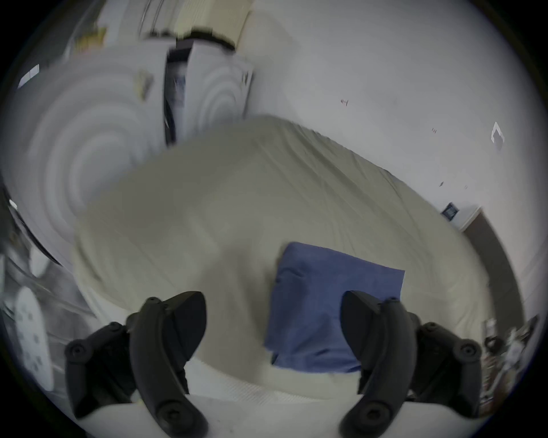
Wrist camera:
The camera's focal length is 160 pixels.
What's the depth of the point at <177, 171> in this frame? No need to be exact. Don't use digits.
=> three hundred twenty-seven millimetres
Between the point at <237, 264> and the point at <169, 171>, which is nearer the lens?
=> the point at <237, 264>
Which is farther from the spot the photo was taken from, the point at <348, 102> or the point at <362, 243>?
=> the point at <348, 102>
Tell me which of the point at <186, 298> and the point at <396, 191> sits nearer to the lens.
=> the point at <186, 298>
